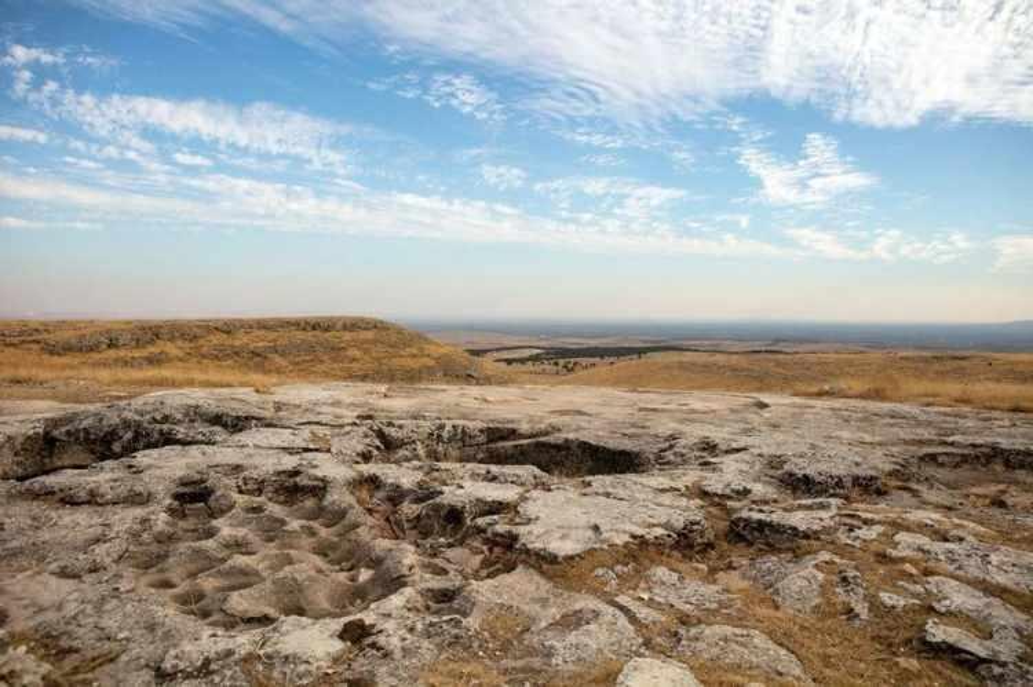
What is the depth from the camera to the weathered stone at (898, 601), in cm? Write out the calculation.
Edges: (877, 594), (920, 603)
Actual span across the line of sight ≈ 38.4 cm
Span in the image = √((920 - 877)² + (603 - 594)²) = 44 px
Focal length ≈ 620 px
Distance from the camera = focal length · actual span / span in the image = 620 · 38.4 / 44 = 541.1 cm
